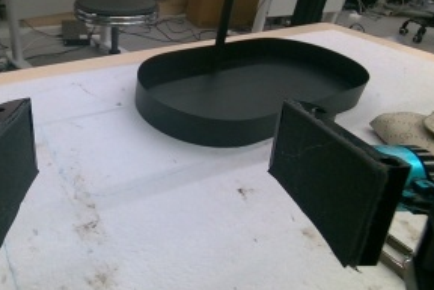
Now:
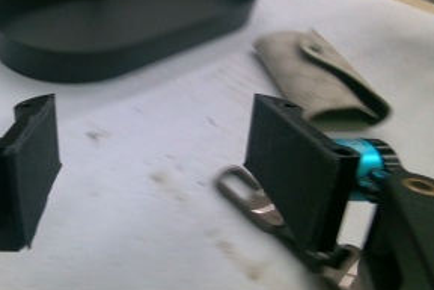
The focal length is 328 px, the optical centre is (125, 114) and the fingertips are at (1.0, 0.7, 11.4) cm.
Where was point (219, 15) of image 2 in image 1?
[333, 96]
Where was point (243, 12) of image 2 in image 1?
[356, 94]
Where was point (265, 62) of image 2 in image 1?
[387, 140]
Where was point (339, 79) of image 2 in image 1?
out of view
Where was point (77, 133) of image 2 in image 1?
[228, 188]
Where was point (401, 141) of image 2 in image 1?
out of view
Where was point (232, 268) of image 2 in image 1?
out of view
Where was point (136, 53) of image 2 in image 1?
[267, 124]
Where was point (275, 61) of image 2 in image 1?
[398, 139]
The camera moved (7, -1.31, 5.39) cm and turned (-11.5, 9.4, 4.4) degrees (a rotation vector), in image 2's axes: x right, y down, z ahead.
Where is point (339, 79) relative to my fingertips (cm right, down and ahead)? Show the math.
In image 1: out of view, so can't triangulate
Depth ≈ 24.3 cm
Right of the camera ≈ 16.0 cm
Down from the camera ≈ -2.7 cm
From the fingertips = (right, down, depth) − fingertips = (16.0, -2.7, 24.3) − (1.0, 0.7, 11.4) = (15.0, -3.4, 12.9) cm
Would the fingertips close on that exact spot? no
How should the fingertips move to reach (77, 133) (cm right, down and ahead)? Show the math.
In image 1: (228, 188)
Lens distortion: small
Without the rotation = (228, 188) rotated by (11.5, -9.4, -4.4) degrees = (172, 114)
Shift in x = 172 − 77 = 95 px
Pixels from centre = 172 − 125 = 47 px
Depth = (focal length × move right − pixels from centre × move ahead) ÷ shift = (328 × 7 − 47 × 5.39) ÷ 95 = (2296 − 253.33) ÷ 95 = 2042.67 ÷ 95 = 21.5 cm
Right of the camera = (x − centre x) × depth ÷ focal length = (77 − 125) × 21.5 ÷ 328 = -3.1 cm
Down from the camera = (y − centre y) × depth ÷ focal length = (133 − 114) × 21.5 ÷ 328 = 1.2 cm
From the fingertips = (right, down, depth) − fingertips = (-3.1, 1.2, 21.5) − (1.0, 0.7, 11.4) = (-4.1, 0.5, 10.1) cm
Would the fingertips close on that exact spot? no
